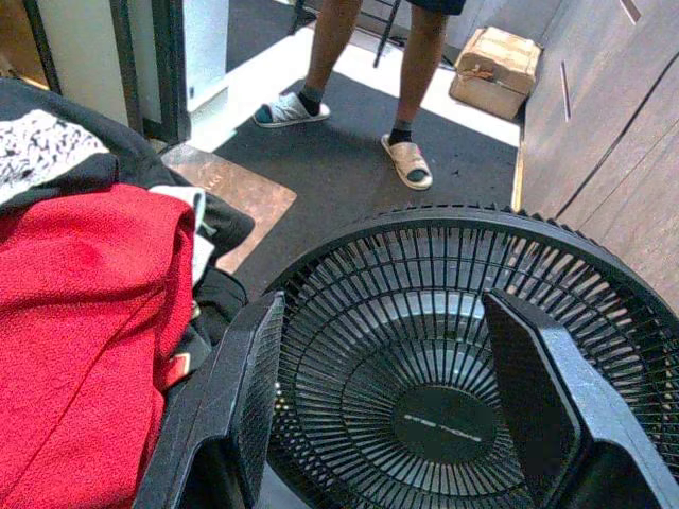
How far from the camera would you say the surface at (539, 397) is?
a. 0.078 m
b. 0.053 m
a.
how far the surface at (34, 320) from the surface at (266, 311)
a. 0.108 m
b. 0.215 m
a.
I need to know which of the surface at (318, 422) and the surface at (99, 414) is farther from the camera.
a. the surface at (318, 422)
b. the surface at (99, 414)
a.
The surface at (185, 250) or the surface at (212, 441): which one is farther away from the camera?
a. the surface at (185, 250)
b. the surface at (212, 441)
a.
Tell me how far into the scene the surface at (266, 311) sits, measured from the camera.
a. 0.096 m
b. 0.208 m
a.
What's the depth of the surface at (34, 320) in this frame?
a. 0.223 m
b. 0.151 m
b.
